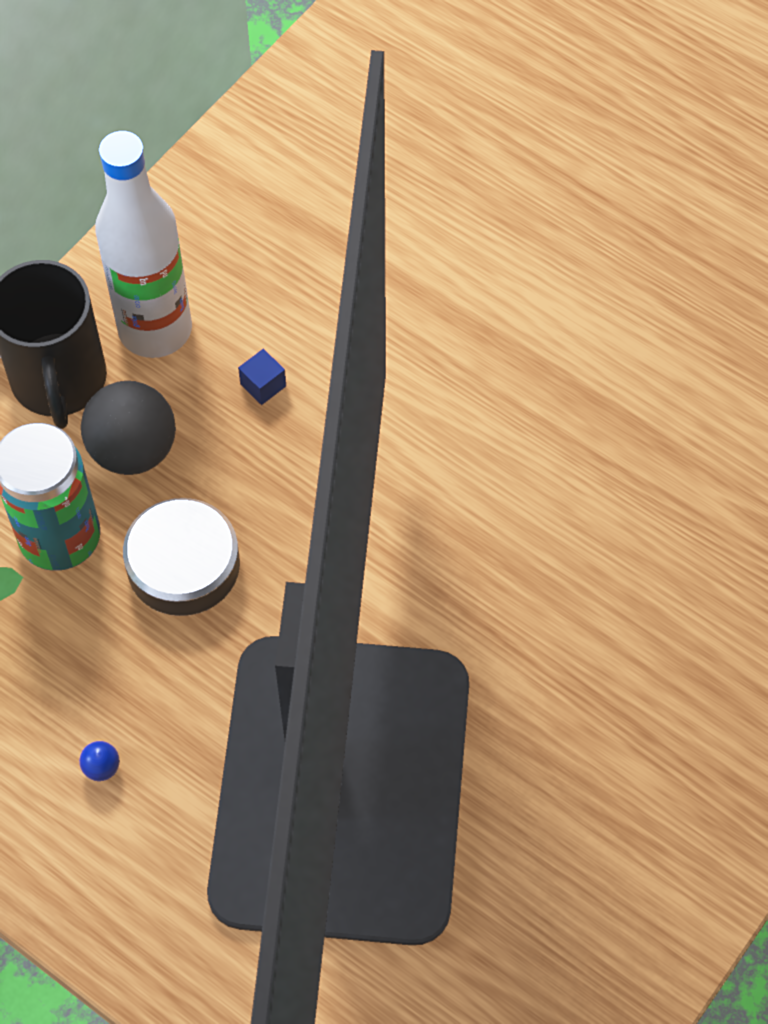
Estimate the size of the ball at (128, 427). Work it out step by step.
Real size ≈ 7.1 cm
Edges: (113, 383), (143, 472)
Size in pixels = √((143 - 113)² + (472 - 383)²) = 94 px
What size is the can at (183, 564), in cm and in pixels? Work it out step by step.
Real size ≈ 8.8 cm
Edges: (170, 499), (193, 614)
Size in pixels = √((193 - 170)² + (614 - 499)²) = 117 px
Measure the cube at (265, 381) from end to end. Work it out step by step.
Real size ≈ 3.5 cm
Edges: (248, 359), (275, 394)
Size in pixels = √((275 - 248)² + (394 - 359)²) = 44 px
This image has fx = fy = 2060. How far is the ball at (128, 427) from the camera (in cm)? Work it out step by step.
Depth = focal length · real size / size in pixels = 2060 · 7.1 / 94 = 155.6 cm
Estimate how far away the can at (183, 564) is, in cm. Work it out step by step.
Depth = focal length · real size / size in pixels = 2060 · 8.8 / 117 = 154.9 cm
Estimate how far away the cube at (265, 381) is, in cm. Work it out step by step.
Depth = focal length · real size / size in pixels = 2060 · 3.5 / 44 = 163.9 cm
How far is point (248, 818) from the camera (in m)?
1.455
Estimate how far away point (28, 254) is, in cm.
234.7
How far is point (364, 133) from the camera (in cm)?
118.7
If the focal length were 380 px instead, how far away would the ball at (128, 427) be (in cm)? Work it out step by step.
Depth = focal length · real size / size in pixels = 380 · 7.1 / 94 = 28.7 cm
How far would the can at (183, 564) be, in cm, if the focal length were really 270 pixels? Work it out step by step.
Depth = focal length · real size / size in pixels = 270 · 8.8 / 117 = 20.3 cm
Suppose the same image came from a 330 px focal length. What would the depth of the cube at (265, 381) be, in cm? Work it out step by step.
Depth = focal length · real size / size in pixels = 330 · 3.5 / 44 = 26.2 cm
